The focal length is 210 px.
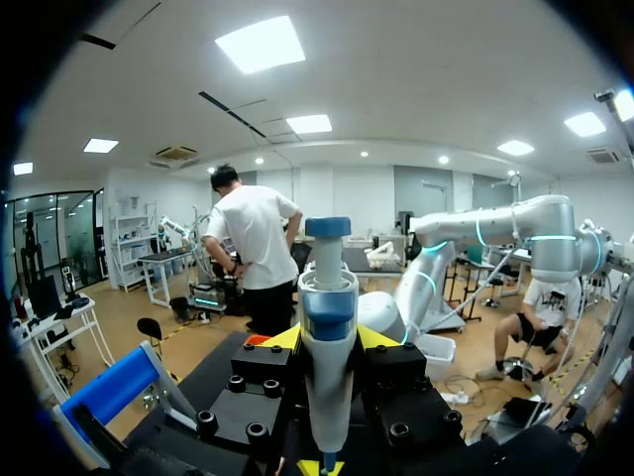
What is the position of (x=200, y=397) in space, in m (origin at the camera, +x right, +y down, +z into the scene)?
(-0.368, 0.432, 0.411)

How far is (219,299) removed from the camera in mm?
2389

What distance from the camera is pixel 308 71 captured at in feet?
4.796

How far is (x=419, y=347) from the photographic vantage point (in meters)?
1.549

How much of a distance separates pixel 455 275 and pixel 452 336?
3.528ft

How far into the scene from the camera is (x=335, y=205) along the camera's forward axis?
5272mm

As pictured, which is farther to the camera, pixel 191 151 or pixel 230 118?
pixel 191 151

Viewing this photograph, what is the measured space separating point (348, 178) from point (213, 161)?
3269 mm

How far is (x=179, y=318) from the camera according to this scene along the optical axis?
2081 mm

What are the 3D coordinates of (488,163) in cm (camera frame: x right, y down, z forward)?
(374.2, -197.5, 352.3)

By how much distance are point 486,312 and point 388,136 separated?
10.701 feet

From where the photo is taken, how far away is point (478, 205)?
4701 millimetres

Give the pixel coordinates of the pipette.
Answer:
(327, 298)

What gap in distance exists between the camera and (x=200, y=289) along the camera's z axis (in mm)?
2405

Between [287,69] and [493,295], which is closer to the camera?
[287,69]

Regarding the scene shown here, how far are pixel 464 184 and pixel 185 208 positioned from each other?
773.6 cm

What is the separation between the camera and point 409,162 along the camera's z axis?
14.964 ft

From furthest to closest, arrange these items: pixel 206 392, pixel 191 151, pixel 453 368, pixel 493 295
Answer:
pixel 191 151, pixel 493 295, pixel 453 368, pixel 206 392
